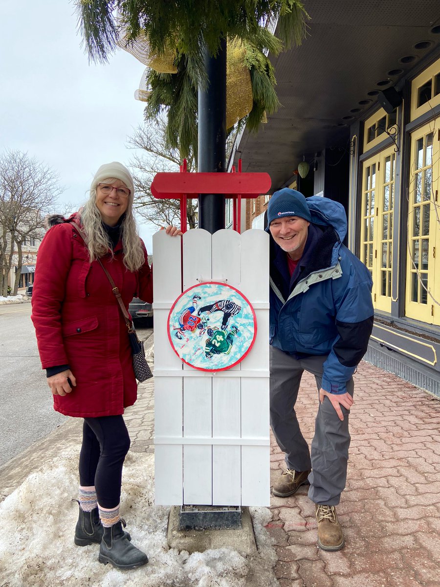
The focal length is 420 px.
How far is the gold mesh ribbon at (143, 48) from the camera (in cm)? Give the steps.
Edge pixels: (119, 35), (176, 67)
Physical span: about 32.4 cm
Span in pixels = sqrt((176 - 119)^2 + (67 - 35)^2) = 65 px
Distance from the camera = focal length * physical span / span in pixels = 420 * 32.4 / 65 = 209.4 cm
